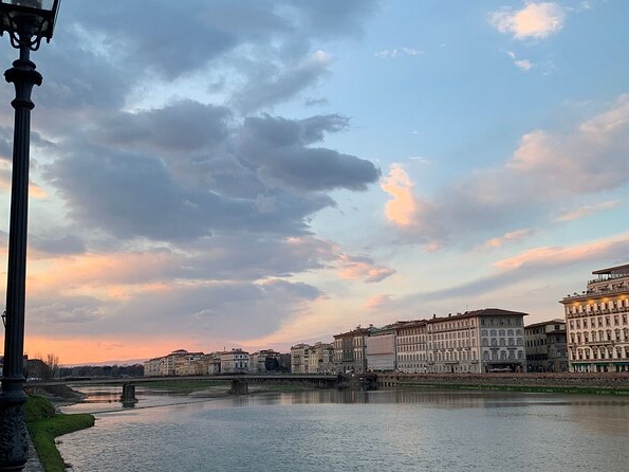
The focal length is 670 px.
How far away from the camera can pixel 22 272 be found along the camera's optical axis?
7.38m

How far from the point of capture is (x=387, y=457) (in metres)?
36.9

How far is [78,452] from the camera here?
133 feet

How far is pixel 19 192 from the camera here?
746 cm

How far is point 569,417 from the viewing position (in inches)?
2218

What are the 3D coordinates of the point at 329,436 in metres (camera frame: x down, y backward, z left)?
(14.33, -47.95, -1.06)

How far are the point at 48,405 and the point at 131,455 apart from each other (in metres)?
26.7

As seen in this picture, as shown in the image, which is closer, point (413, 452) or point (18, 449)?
point (18, 449)

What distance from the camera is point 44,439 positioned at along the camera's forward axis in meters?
38.6

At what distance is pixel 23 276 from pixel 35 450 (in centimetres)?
2669

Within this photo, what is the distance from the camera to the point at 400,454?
38118 millimetres

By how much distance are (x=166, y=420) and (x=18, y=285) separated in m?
63.4

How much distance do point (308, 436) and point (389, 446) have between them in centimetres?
835

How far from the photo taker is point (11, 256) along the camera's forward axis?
23.9 feet

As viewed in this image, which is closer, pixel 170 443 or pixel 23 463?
pixel 23 463

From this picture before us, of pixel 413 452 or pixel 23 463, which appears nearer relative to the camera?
pixel 23 463

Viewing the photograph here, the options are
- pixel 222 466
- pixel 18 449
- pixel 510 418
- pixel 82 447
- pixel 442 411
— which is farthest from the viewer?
pixel 442 411

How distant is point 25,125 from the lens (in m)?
7.66

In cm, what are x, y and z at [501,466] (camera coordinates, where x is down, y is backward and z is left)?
(1139, -3332, -927)

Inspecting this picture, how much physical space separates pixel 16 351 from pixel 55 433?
4615 centimetres

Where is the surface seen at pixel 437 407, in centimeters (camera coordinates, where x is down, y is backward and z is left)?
(1914, -7484, -1366)

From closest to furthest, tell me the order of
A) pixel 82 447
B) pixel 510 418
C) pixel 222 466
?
pixel 222 466
pixel 82 447
pixel 510 418

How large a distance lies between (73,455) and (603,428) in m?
35.3
